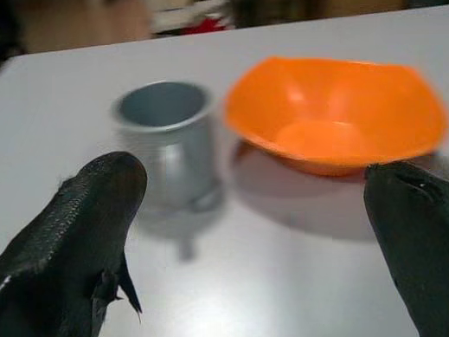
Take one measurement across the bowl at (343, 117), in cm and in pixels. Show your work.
Actual size ≈ 17.9 cm
Edges: (225, 113), (448, 121)
Apparent size = √((448 − 225)² + (121 − 113)²) = 223 px
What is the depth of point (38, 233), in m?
0.061
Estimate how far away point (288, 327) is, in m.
0.207
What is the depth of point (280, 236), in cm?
26.2
